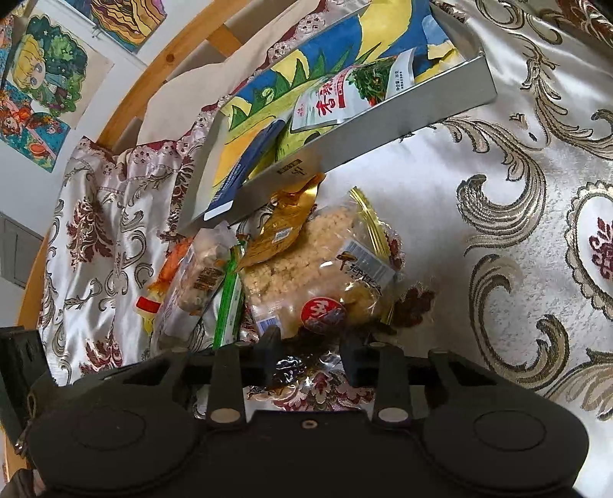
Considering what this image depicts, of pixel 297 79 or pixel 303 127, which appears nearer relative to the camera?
pixel 303 127

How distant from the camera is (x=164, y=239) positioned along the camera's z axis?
413mm

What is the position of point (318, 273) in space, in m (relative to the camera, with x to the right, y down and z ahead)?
(0.005, 0.006, 0.166)

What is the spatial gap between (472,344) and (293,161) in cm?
17.4

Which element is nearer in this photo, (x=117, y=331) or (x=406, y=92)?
(x=406, y=92)

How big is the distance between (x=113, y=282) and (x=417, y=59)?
0.565m

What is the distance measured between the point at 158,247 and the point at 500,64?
48.5 cm

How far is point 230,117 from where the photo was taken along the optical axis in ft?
1.386

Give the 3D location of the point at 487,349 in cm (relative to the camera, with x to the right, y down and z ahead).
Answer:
(8.7, 4.2, 11.6)

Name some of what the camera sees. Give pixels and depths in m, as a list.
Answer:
- white sachet (337,100): 0.229 m
- bedcover (517,268): 0.118 m
- blue packet (249,165): 0.254 m
- gold packet (287,222): 0.193 m

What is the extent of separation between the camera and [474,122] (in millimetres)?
148

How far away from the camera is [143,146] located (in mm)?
480

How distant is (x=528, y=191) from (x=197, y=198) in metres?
0.361

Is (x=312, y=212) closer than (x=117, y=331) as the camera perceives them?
Yes

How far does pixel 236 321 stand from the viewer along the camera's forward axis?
0.217 metres

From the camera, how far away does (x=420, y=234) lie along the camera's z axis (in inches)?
6.10

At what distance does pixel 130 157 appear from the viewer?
1.550 feet

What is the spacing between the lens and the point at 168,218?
1.447 feet
